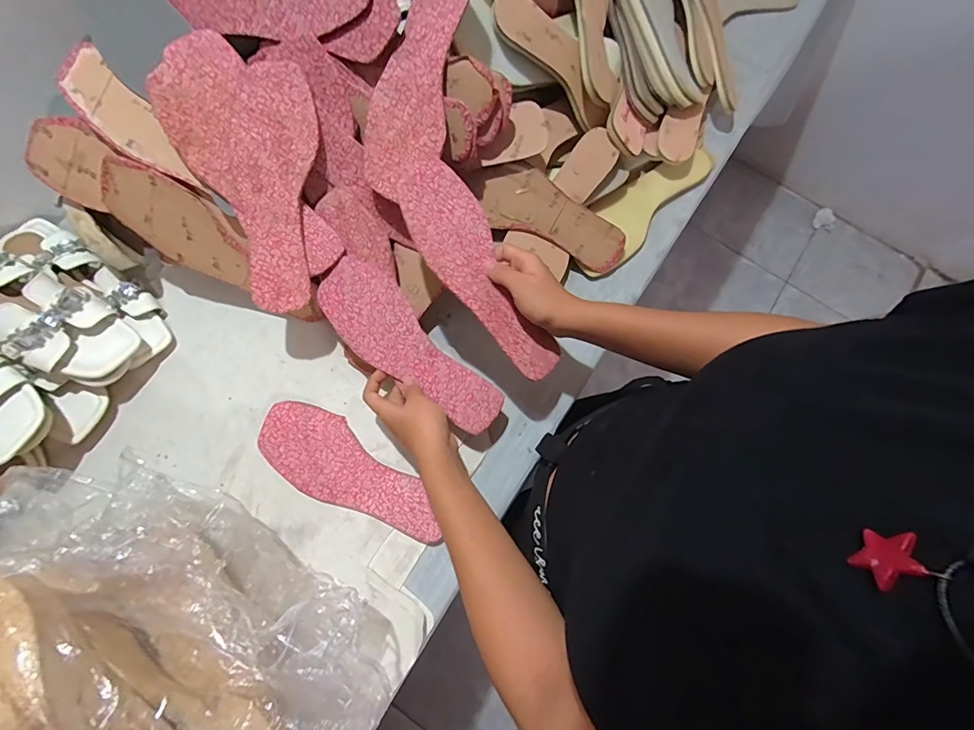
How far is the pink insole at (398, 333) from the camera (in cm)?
50.2
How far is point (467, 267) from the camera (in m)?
0.45
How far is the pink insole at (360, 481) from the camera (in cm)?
51.9
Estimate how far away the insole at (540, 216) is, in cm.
54.9
